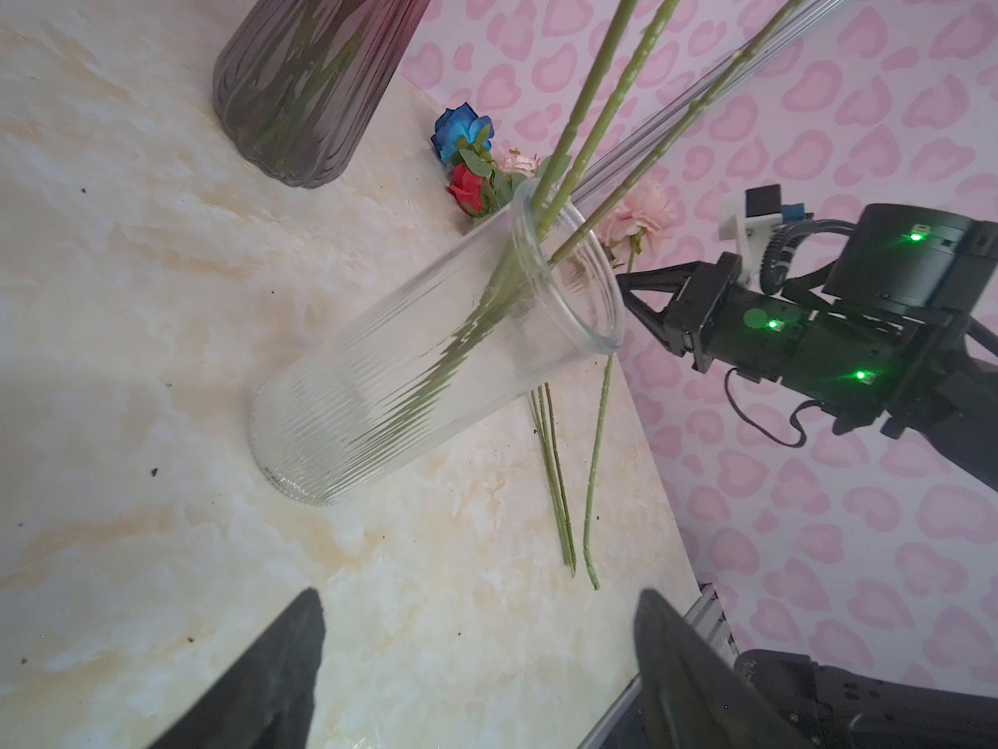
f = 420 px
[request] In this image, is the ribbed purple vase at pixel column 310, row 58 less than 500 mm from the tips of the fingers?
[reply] Yep
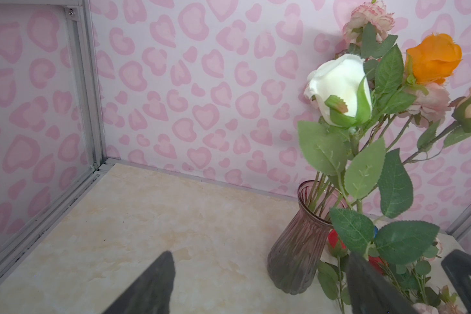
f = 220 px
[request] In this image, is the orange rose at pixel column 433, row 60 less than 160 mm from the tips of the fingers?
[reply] Nope
